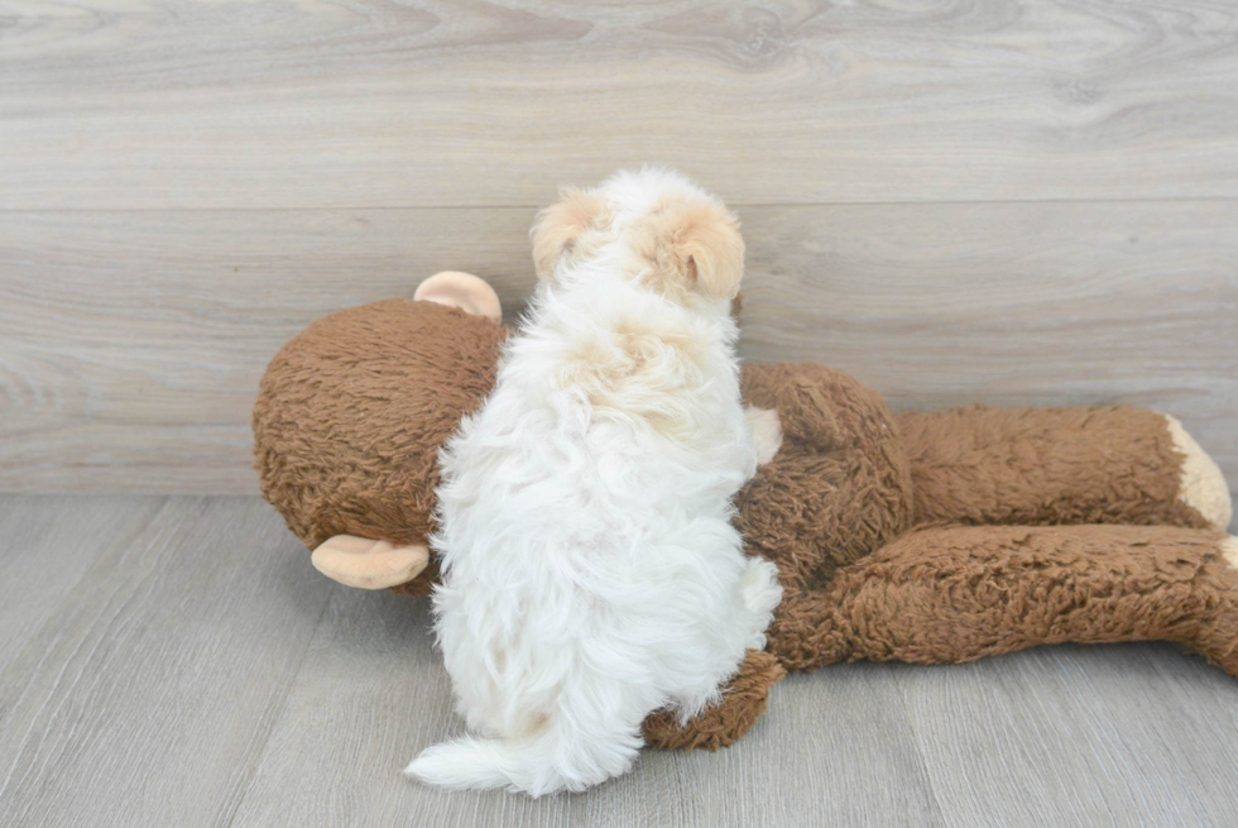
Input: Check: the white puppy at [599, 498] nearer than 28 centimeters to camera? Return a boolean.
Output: False
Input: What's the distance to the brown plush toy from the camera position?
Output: 61.9 centimeters
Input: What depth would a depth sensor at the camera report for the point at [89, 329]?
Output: 74.3 centimeters
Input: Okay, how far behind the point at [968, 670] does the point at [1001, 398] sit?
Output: 12.3 centimeters
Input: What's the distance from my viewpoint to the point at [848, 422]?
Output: 62.3 centimeters
